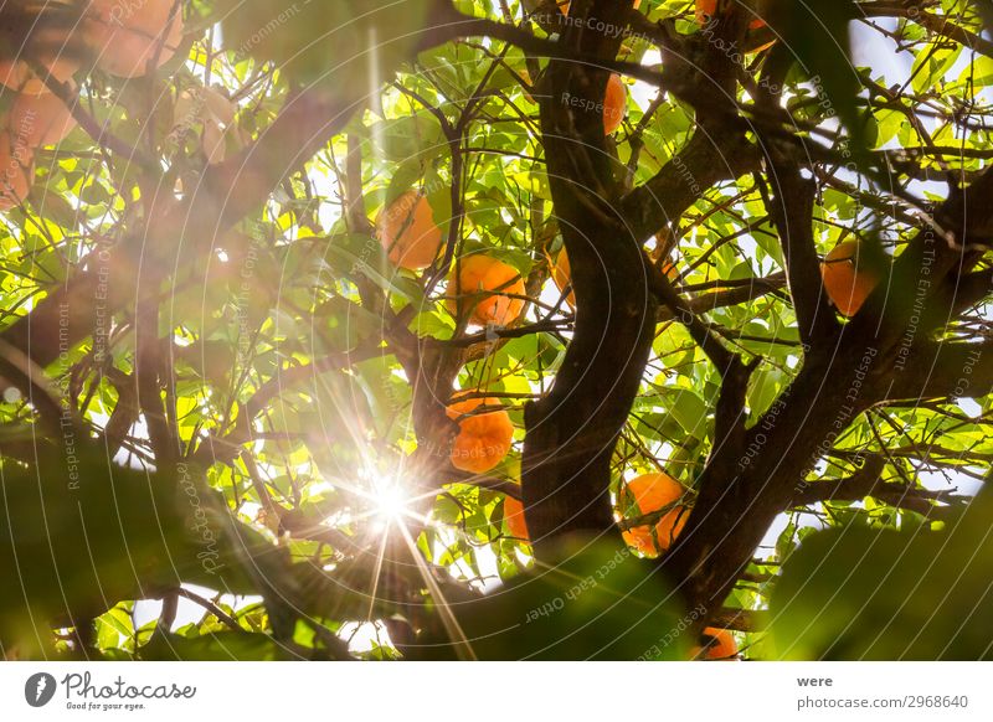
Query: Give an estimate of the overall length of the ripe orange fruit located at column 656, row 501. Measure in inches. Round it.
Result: Roughly 3 inches at its longest.
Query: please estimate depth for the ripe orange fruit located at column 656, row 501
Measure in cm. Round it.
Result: I'd say 110 centimetres.
